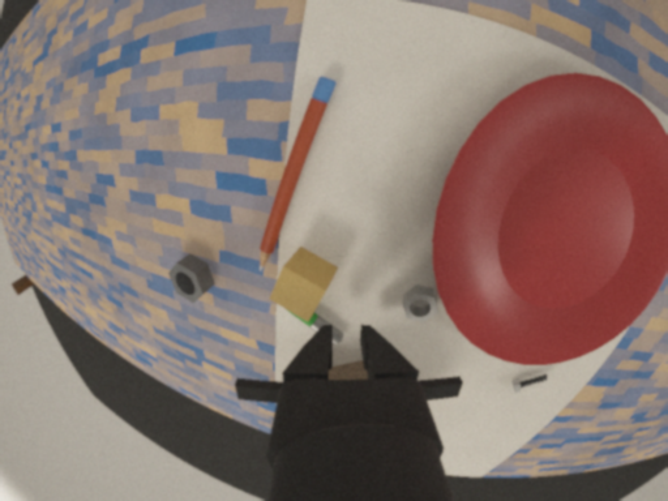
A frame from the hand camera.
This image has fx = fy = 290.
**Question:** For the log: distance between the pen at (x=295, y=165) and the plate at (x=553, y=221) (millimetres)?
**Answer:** 145

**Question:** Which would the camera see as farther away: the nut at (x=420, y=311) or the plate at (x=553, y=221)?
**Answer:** nut

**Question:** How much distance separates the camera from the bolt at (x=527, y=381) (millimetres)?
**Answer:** 170

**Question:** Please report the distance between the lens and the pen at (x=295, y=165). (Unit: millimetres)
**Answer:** 146

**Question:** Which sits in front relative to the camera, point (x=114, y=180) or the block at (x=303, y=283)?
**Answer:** block at (x=303, y=283)

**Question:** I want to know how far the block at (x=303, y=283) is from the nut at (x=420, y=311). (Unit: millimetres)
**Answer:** 74

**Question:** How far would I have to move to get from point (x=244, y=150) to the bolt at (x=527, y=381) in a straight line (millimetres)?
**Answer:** 259

